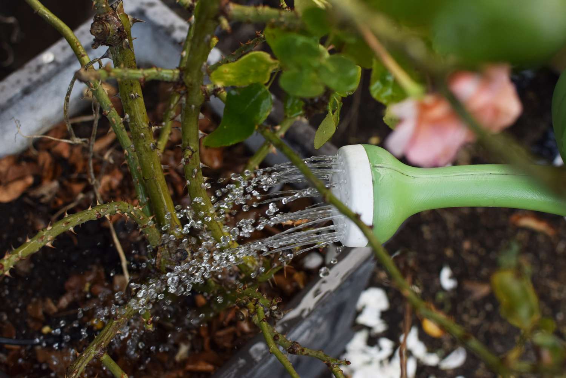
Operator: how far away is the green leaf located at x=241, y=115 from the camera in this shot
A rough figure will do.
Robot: approximately 34 centimetres
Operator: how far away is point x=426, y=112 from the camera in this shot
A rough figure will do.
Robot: approximately 27 centimetres
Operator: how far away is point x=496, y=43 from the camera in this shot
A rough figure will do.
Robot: approximately 26 centimetres
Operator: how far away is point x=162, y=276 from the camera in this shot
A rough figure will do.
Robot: approximately 49 centimetres
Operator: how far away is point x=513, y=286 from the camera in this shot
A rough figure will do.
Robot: approximately 28 centimetres
